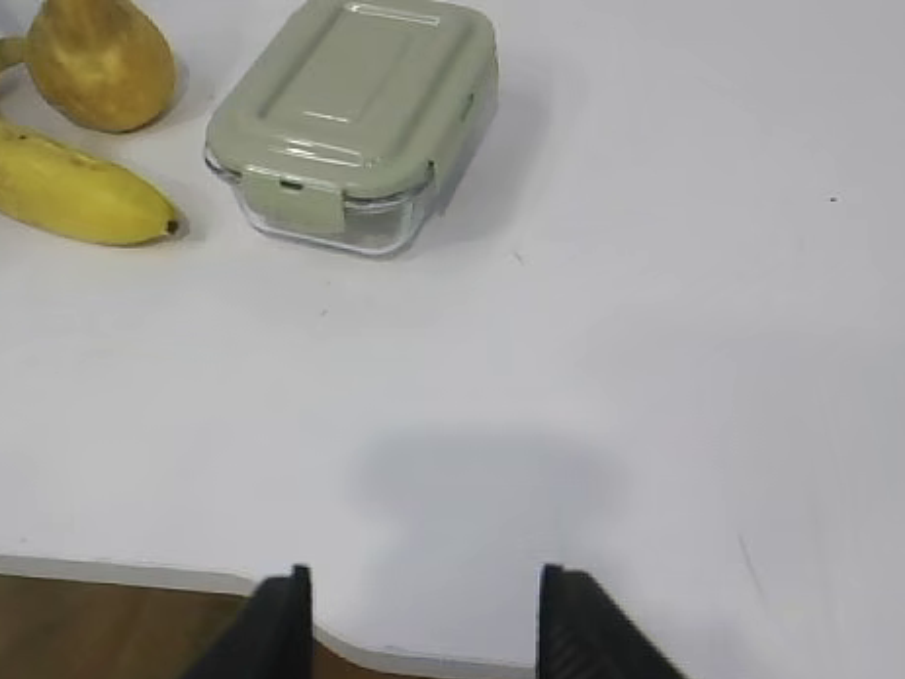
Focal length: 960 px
Query: Which direction and how far sideways to align the fingertips with the banana near (24,165)? (Unit: inches)
Result: Left 6.8 inches.
Query: What's the distance from my viewpoint to the banana near (24,165)? (Unit: inches)
Result: 17.4 inches.
Query: does the lunch box near (356,118) fall within 6 inches of gripper tips
Answer yes or no.
Result: No.
Query: What is the current distance between the fingertips and the pear near (102,65)? (Unit: inches)
Result: 17.1 inches.
